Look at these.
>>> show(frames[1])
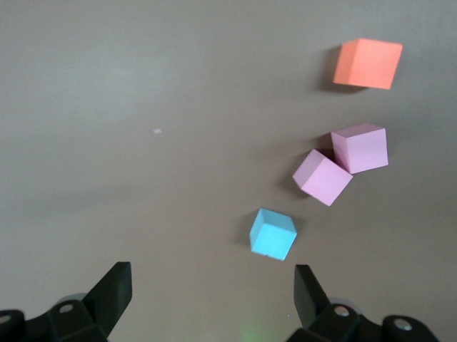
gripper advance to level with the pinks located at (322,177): 27.8 cm.
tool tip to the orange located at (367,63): 37.2 cm.
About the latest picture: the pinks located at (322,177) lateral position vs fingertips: Right: 15.5 cm.
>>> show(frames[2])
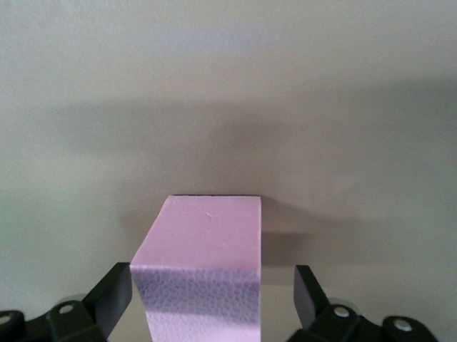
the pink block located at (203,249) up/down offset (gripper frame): Up: 3.0 cm.
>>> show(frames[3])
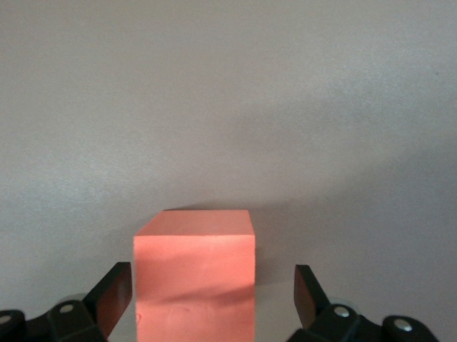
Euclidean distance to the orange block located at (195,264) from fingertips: 2.9 cm.
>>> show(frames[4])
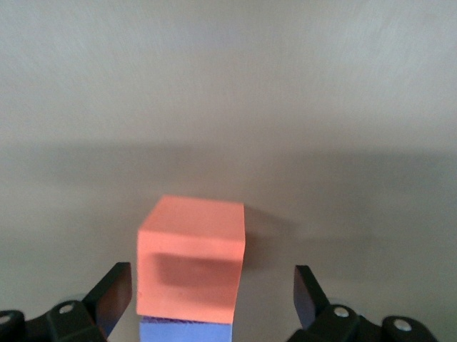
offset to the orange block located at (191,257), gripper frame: Left: 1.2 cm; up: 1.6 cm; back: 0.8 cm.
